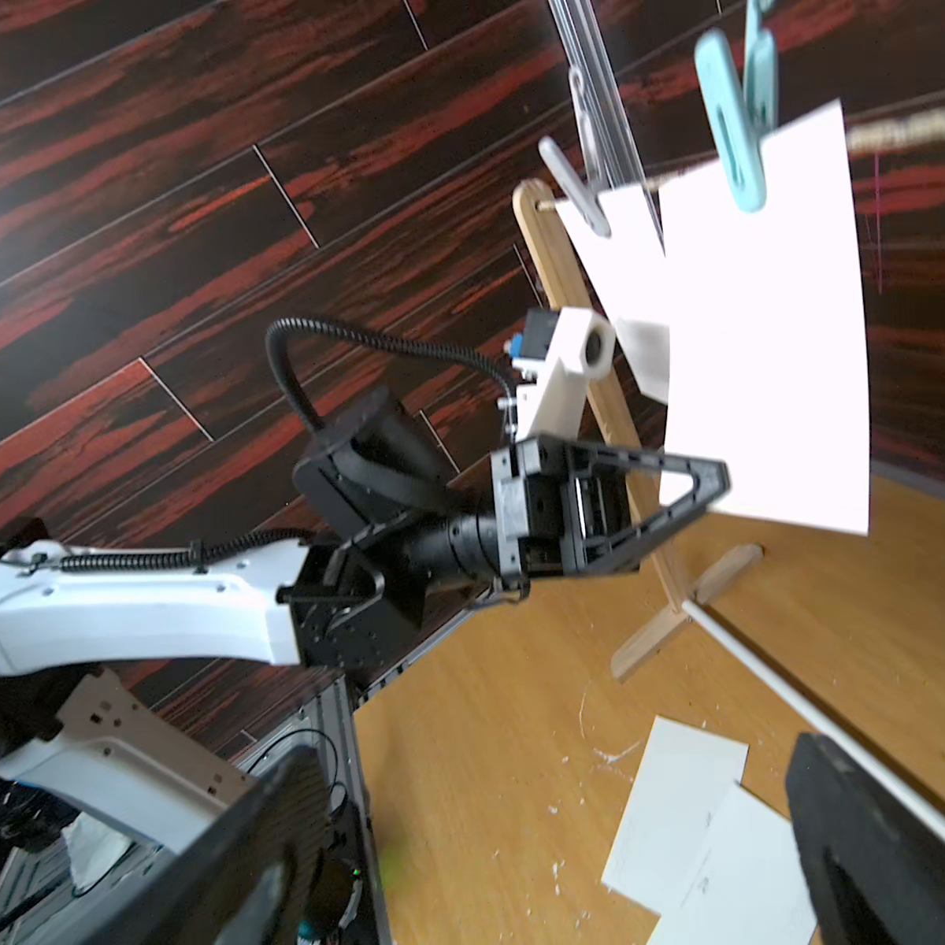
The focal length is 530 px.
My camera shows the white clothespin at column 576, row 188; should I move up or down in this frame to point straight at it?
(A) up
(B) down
A
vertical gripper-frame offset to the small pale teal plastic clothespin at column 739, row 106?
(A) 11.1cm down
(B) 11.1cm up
B
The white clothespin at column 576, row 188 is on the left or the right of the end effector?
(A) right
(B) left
A
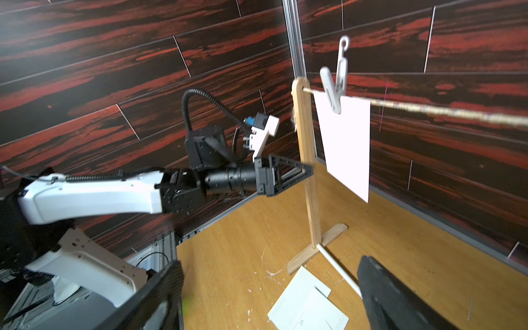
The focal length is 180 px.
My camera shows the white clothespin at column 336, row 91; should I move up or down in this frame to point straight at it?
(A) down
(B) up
B
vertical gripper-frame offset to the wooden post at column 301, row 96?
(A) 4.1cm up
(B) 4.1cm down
A
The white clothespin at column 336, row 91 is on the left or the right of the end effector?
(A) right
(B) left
A
